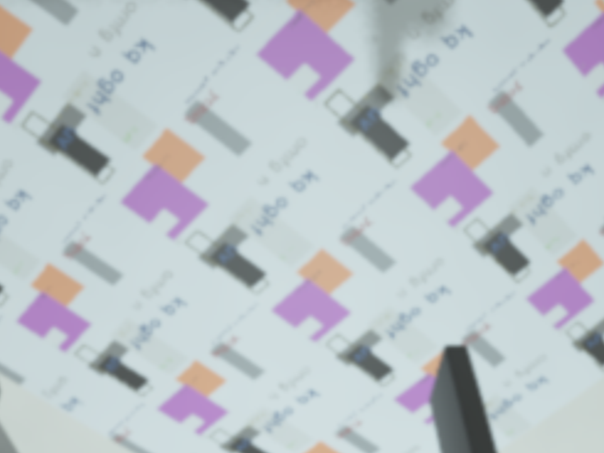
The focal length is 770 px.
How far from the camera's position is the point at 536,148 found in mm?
208

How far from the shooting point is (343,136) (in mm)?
203

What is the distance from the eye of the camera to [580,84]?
0.198m

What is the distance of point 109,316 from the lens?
0.750ft

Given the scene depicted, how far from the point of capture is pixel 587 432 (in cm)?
26.9

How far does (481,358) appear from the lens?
24.6 cm

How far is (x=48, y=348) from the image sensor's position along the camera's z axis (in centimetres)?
23.4

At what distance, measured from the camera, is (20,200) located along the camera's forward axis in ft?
0.675

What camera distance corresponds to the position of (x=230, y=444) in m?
0.260
